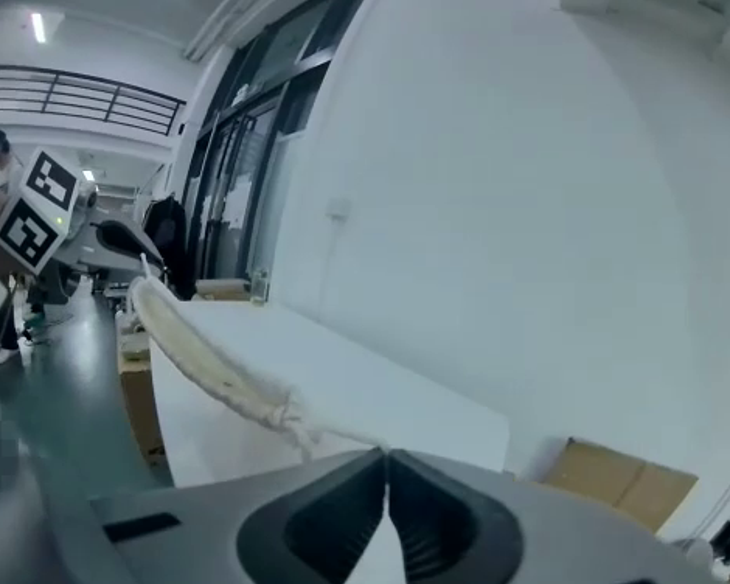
Q: For this photo, is pixel <191, 244> or pixel <452, 157> closer to the camera?
A: pixel <452, 157>
Q: Where along the depth axis is pixel <435, 286>, counting from the camera? Give it in centimeters. Leave out the unit.
A: 76.0
Q: Depth to pixel <261, 249>, please. Give it in centimeters. Leave out the unit.
A: 198.8
Q: Distance from camera: which is greater, pixel <525, 361> or pixel <269, 300>?
A: pixel <269, 300>
Q: Give an estimate of the distance between pixel <435, 286> and pixel <269, 300>. Give it in centimeters. Leave out the unit.
A: 88.2
Q: please estimate depth for pixel <347, 125>
Give it in centimeters. Leave out the unit.
A: 103.0
Q: how far is pixel <525, 361> from pixel <191, 244> in real life
Give it in centimeters. Leave out the unit.
A: 378.8
Q: Give the 3D distance separating pixel <347, 125> and pixel <452, 157>. Give it in centimeters. Leave out the unit.
A: 57.7
